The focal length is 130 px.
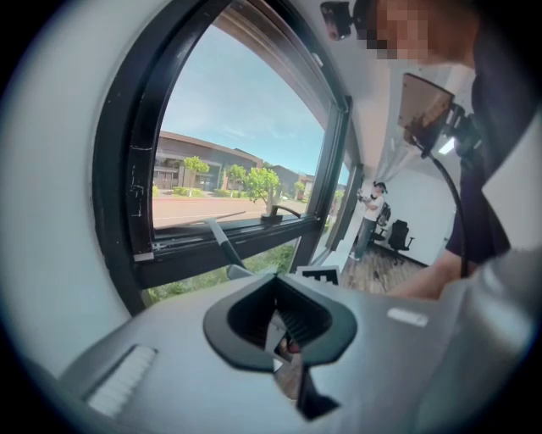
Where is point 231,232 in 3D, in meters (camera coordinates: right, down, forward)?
(-0.106, 0.051, 0.329)

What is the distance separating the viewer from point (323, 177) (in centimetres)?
69.6

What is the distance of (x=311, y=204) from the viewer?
75.0 centimetres

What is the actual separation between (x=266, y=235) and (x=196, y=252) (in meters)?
0.226

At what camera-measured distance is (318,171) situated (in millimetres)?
705

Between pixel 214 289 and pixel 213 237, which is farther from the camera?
pixel 213 237

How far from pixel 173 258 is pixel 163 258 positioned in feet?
0.065

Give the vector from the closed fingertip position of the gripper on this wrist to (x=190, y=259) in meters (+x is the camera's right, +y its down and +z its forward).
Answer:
(-0.190, 0.051, 0.142)

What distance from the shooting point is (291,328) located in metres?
0.081

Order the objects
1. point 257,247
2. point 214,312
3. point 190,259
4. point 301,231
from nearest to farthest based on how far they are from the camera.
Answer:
point 214,312, point 190,259, point 257,247, point 301,231

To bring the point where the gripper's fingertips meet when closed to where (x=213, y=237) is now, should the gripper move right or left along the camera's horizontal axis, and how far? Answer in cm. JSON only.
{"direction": "left", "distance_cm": 14.9}

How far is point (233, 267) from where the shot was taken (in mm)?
210

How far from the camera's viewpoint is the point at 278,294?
0.311 ft

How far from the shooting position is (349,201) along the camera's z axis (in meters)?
2.043

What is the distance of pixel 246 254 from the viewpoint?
38.1 centimetres

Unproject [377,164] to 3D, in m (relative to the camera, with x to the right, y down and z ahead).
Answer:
(1.504, -0.708, 1.442)

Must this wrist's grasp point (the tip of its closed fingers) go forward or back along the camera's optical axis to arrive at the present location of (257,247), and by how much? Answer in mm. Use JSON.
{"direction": "forward", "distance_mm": 302}

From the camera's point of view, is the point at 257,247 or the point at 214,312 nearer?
the point at 214,312

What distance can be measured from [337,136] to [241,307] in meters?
0.858

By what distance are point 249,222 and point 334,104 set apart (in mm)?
855

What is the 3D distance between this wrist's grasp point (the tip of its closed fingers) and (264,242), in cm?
32.5

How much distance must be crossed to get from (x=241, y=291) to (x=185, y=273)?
0.265m

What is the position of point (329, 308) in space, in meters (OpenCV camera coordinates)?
(0.031, 0.051, 0.055)

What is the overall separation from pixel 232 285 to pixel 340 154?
2.701 ft

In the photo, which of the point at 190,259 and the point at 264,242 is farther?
the point at 264,242

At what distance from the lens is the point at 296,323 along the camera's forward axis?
7.6 cm

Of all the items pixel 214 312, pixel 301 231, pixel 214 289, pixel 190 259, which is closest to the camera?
pixel 214 312
